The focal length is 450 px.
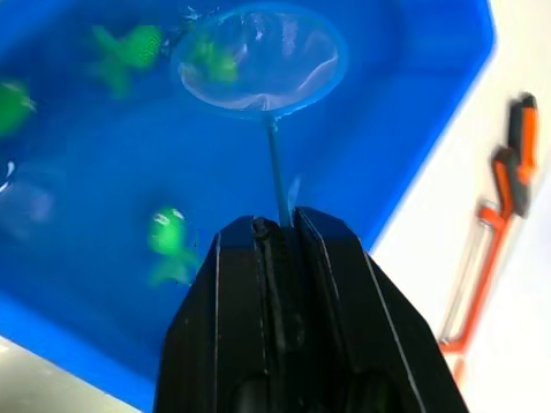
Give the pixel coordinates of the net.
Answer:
(261,61)

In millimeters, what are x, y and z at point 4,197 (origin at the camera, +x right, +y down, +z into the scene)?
(-97, -3, 155)

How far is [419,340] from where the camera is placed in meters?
0.06

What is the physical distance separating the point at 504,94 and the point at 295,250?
0.47 m

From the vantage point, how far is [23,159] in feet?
0.52

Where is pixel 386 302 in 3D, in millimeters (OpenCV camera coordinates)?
(16, 14, 67)

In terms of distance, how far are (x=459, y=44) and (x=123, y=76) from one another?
0.22m

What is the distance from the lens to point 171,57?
19.5 cm

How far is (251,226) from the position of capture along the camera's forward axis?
0.09 metres

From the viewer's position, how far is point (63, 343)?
0.13m

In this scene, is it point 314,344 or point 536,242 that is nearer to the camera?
point 314,344

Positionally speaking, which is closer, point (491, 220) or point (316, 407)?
point (316, 407)

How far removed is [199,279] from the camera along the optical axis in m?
0.07

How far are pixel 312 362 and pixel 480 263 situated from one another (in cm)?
48.8

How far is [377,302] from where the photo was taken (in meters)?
0.07

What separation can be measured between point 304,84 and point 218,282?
0.439ft

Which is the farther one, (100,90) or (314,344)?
(100,90)

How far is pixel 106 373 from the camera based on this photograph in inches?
5.70
